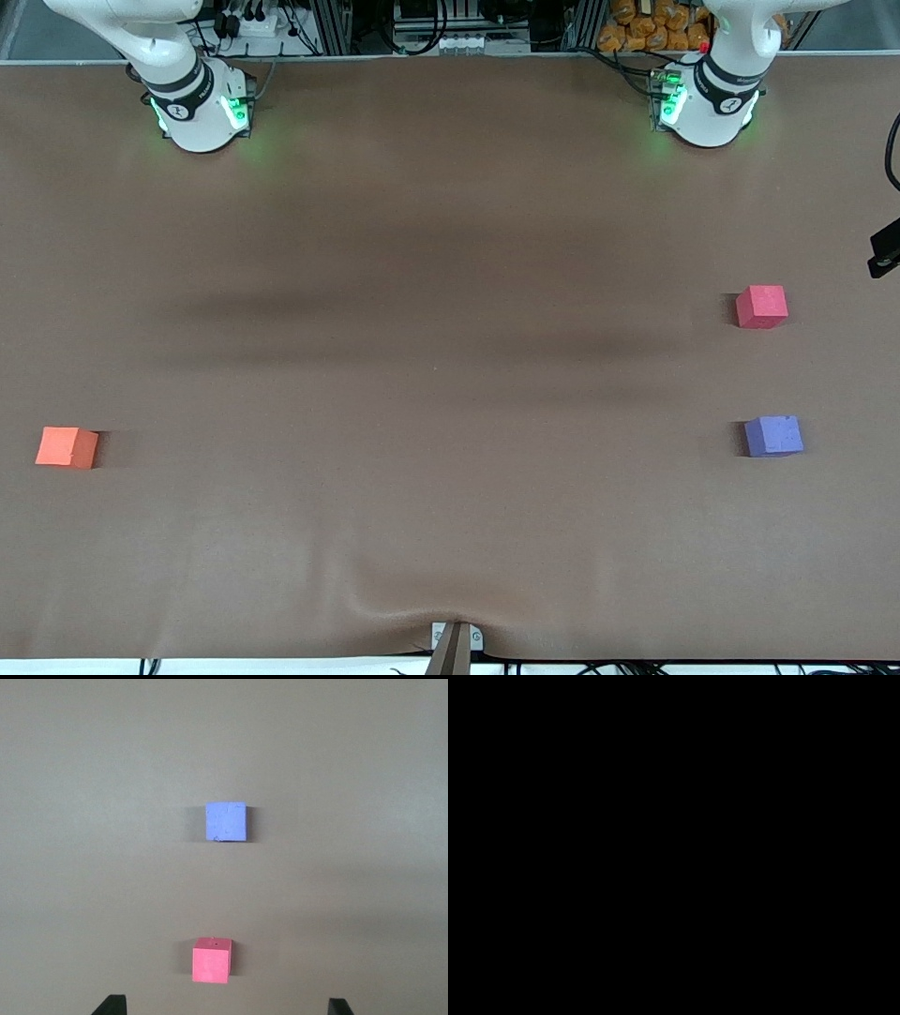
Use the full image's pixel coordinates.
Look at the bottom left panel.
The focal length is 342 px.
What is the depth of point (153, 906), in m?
0.615
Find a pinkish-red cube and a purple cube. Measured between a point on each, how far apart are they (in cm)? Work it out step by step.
Pinkish-red cube: pixel (212, 960), depth ≈ 56.8 cm
Purple cube: pixel (228, 820), depth ≈ 53.2 cm
Difference in the image plane ≈ 22.7 cm
Depth difference = 56.8 - 53.2 = 3.6 cm
Straight-line distance = sqrt(difference in the image plane^2 + depth difference^2) = sqrt(22.7^2 + 3.6^2) = 23.0 cm
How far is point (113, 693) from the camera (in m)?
0.560
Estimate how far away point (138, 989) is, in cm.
64.1
